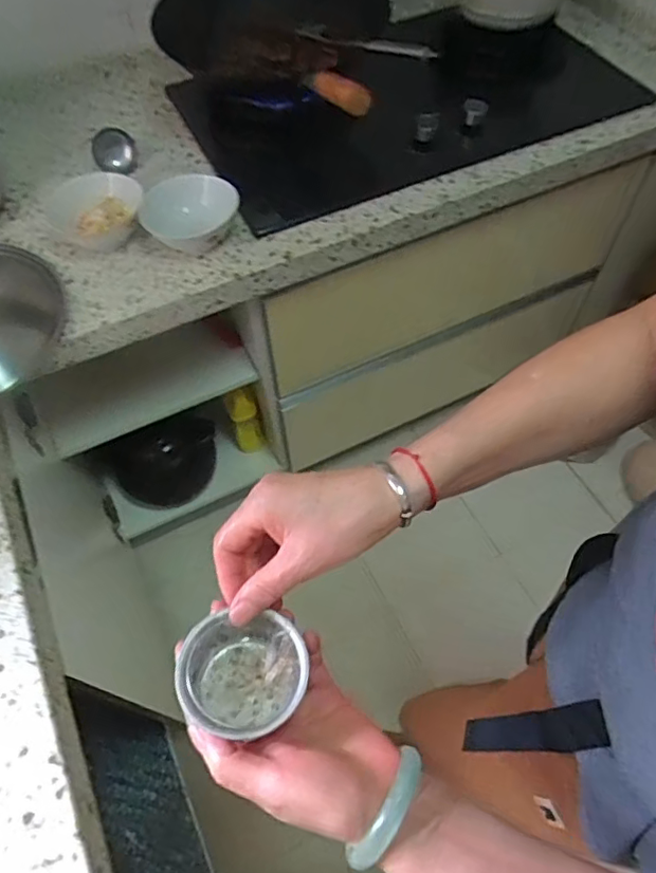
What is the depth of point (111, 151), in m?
0.909
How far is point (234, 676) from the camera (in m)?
0.335
